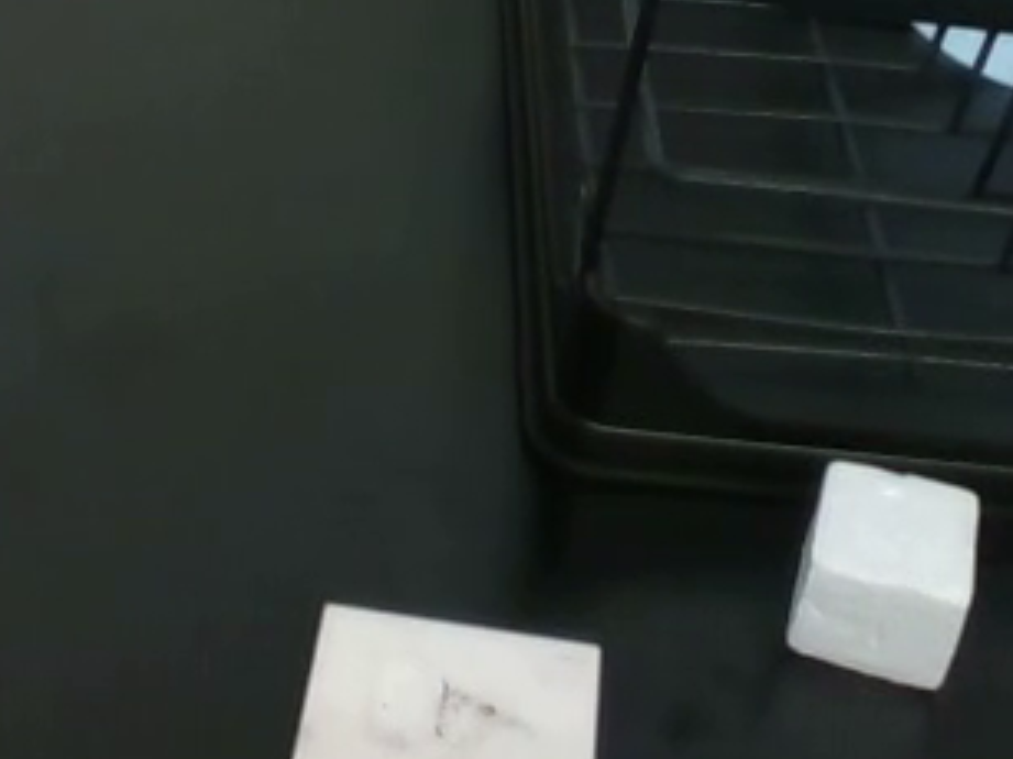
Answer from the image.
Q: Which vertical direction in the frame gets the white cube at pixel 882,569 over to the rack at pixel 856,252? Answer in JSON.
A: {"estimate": "up"}
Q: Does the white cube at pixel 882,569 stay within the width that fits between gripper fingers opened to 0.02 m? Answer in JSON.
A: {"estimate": false}
